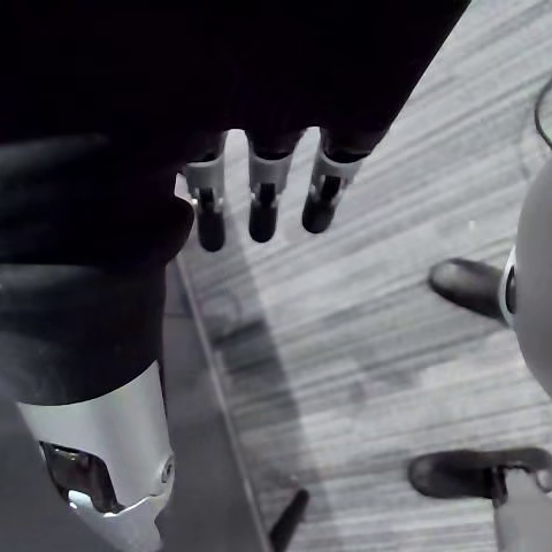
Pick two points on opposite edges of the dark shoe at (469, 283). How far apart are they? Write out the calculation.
Physical span ≈ 6.8 cm
Opposite edges: (462, 307), (477, 262)
Span in the image = √((477 − 462)² + (307 − 262)²) = 47 px
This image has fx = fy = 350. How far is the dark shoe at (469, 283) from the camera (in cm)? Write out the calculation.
Distance = focal length × physical span / span in the image = 350 × 6.8 / 47 = 50.6 cm
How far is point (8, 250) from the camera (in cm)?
4.7
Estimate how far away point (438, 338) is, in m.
0.534
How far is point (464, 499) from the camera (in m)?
0.513
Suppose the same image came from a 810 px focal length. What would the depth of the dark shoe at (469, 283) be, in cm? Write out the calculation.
Distance = focal length × physical span / span in the image = 810 × 6.8 / 47 = 117.2 cm
